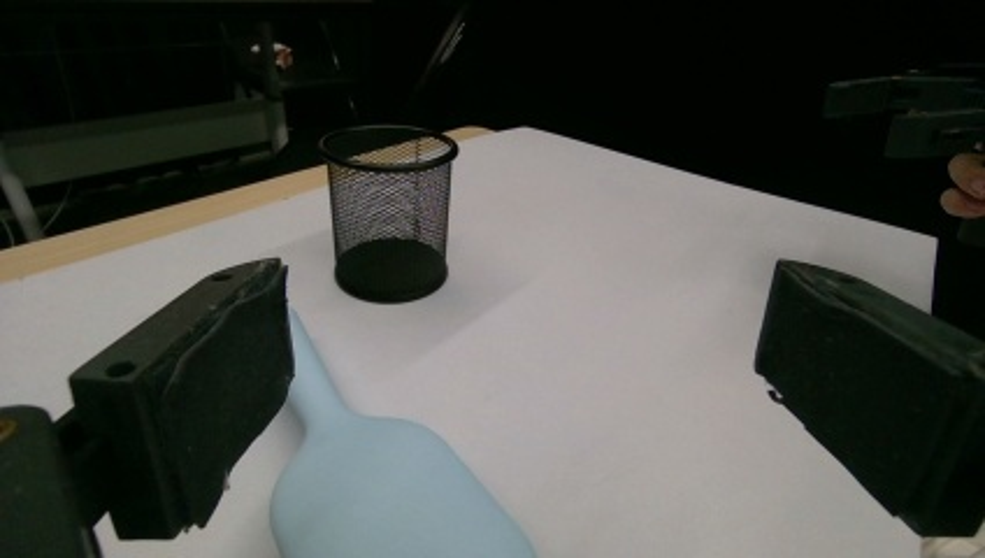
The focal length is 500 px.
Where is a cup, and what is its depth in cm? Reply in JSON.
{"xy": [400, 256], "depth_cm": 33.2}
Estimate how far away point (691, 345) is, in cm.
33.3
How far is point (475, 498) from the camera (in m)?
0.191
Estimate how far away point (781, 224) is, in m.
0.515
